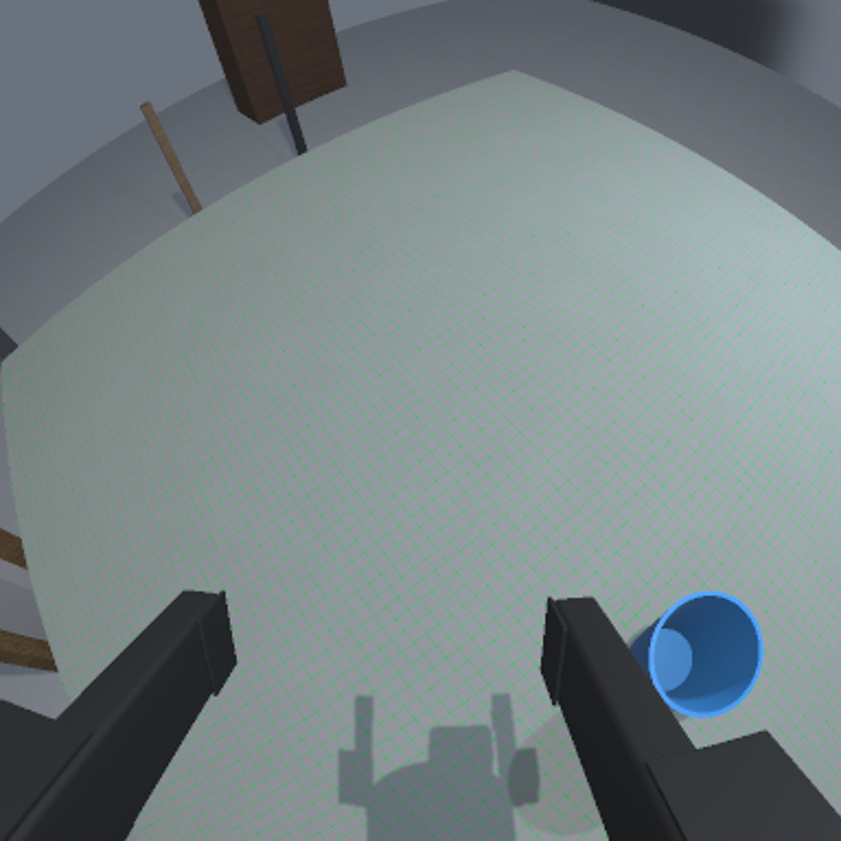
How far is it from the fingertips to the cup at (x=701, y=653)? No need to be exact. Answer: approx 29cm
For the fingers to point straight at pixel (x=257, y=723), how much horizontal and vertical travel is needed? No need to be exact. Answer: I'd say 12cm left and 20cm down.
Quick check: fingertips to pixel (x=662, y=447), along the approach axis, how far? No need to be exact. Answer: Pixel (x=662, y=447): 28cm.
Relative to the TCP, is pixel (x=430, y=390) off to the right? (yes/no) Answer: Yes.
In gripper-forward terms, how far away is pixel (x=257, y=723) from the tips? No need to be exact. Answer: I'd say 18cm.
Relative to where the hand is now, is pixel (x=662, y=447) left or right? Answer: Right, I think.
Approach-axis distance from fingertips to pixel (x=430, y=390), please. No need to be exact. Answer: 34cm forward.
